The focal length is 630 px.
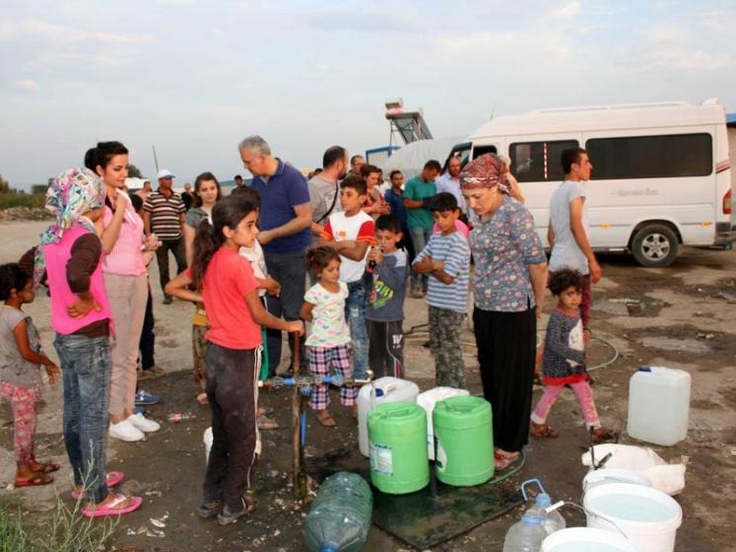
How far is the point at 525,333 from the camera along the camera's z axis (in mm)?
3982

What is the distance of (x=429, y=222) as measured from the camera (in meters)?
9.93

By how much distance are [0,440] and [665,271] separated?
419 inches

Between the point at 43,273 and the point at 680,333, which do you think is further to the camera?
the point at 680,333

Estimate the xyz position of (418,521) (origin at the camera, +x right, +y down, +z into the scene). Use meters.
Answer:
(0.28, 1.38, 3.54)

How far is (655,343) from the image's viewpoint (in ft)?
23.0

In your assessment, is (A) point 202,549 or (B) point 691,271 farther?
(B) point 691,271

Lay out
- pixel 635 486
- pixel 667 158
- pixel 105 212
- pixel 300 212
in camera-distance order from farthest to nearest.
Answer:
pixel 667 158 → pixel 300 212 → pixel 105 212 → pixel 635 486

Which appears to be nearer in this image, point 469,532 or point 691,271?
point 469,532

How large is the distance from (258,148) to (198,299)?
1547 mm

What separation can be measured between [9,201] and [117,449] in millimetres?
38347

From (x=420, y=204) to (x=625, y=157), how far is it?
423cm

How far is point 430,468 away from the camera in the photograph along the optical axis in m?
4.05

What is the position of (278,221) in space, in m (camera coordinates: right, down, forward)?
(-0.76, -0.46, 5.31)

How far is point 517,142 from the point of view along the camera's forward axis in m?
11.7

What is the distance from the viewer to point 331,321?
473cm

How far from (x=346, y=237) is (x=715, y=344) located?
4432 mm

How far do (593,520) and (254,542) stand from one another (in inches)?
68.7

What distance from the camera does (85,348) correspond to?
345 cm

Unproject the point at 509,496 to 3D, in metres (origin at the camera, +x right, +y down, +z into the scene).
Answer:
(0.85, 1.31, 3.79)

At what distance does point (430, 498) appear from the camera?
3784 millimetres

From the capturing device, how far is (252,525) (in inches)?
140

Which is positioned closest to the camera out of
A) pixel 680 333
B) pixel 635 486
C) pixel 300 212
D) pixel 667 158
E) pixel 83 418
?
pixel 635 486
